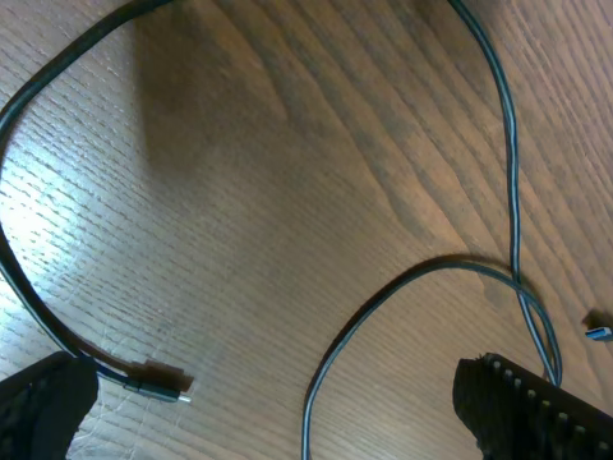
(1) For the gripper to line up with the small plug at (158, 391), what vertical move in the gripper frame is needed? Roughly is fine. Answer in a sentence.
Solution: Moving 9 cm down aligns it.
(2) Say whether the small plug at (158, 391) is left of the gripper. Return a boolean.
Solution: True
